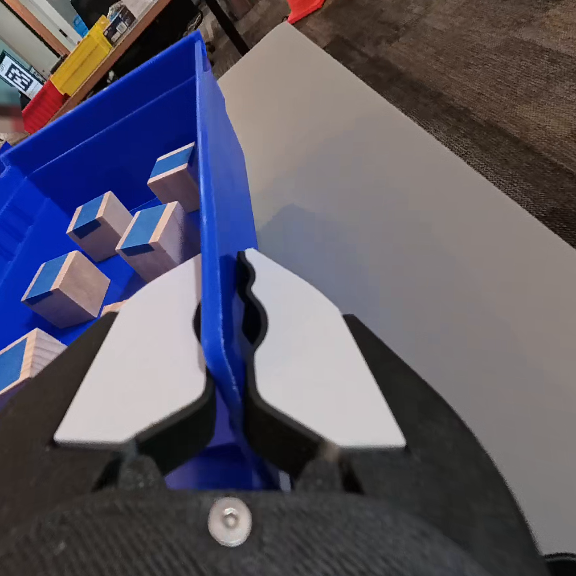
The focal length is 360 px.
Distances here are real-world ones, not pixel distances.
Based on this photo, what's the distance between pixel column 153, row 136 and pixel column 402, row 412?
about 29.8 centimetres
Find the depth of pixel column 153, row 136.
about 29.0 centimetres
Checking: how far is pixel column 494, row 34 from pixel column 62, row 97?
about 178.8 centimetres
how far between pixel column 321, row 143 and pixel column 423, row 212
about 13.9 centimetres
